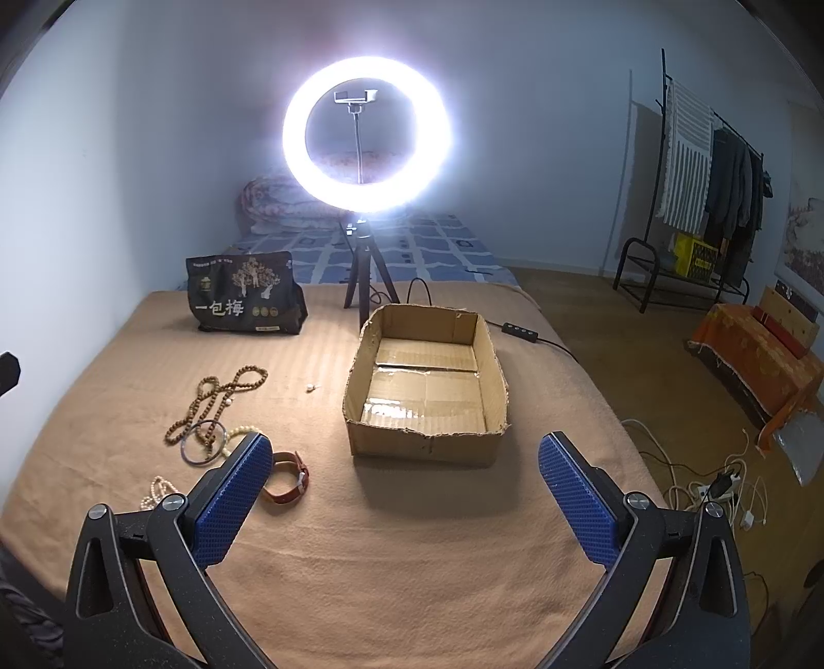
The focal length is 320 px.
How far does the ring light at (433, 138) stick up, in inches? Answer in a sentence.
In this pose, the height of the ring light at (433, 138) is 17.3 inches.
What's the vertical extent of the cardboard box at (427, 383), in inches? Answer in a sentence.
As it sits, the cardboard box at (427, 383) is 2.6 inches tall.
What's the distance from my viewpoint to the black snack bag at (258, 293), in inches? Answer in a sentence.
Along the camera's viewing axis, the black snack bag at (258, 293) is 20.3 inches out.
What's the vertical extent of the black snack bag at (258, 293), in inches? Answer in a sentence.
In this pose, the height of the black snack bag at (258, 293) is 5.3 inches.
